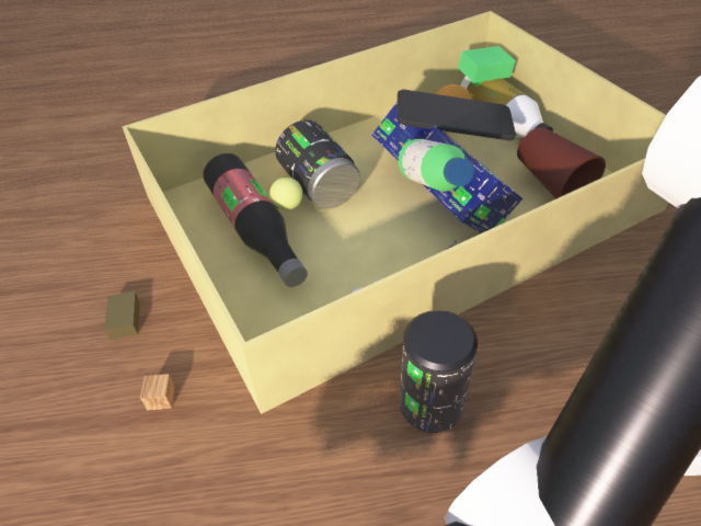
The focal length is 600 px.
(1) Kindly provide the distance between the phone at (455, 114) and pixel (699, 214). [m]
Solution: Roughly 0.54 m
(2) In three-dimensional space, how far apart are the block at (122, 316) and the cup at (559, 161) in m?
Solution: Roughly 0.58 m
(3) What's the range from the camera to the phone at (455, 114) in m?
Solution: Roughly 0.81 m
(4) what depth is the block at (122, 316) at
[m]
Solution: Roughly 0.69 m
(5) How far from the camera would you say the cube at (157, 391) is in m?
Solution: Roughly 0.61 m
